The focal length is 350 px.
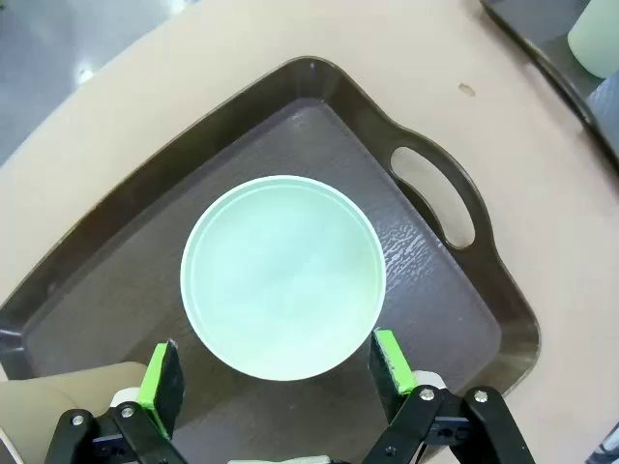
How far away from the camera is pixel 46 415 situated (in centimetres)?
10.5

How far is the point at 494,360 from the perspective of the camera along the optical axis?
0.223m

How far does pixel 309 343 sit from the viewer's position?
193 mm

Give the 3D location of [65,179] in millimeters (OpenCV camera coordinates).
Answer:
(-218, -55, 269)

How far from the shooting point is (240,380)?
235 mm

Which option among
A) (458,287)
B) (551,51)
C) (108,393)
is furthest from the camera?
(551,51)

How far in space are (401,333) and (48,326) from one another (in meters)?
0.297

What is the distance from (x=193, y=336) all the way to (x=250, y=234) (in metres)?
0.089

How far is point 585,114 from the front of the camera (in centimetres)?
23.1

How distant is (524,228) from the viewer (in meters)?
0.241

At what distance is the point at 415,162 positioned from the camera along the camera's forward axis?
252 mm

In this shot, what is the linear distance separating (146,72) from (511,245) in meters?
0.348

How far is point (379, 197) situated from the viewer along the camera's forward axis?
248 millimetres

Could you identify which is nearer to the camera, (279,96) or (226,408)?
(226,408)

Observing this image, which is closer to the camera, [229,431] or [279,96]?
[229,431]

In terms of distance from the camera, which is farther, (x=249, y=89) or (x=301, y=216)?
(x=249, y=89)

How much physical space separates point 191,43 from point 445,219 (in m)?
0.270

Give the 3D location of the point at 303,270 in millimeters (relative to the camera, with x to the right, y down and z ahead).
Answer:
(0, 20, 226)

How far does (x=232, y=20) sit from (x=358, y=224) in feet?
0.777

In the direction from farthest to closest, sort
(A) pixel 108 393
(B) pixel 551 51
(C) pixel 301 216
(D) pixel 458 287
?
(B) pixel 551 51 > (D) pixel 458 287 > (C) pixel 301 216 > (A) pixel 108 393

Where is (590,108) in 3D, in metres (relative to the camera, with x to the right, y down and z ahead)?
(0.254, -0.115, 0.218)

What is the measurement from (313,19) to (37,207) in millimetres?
314

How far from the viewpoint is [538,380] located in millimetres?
224
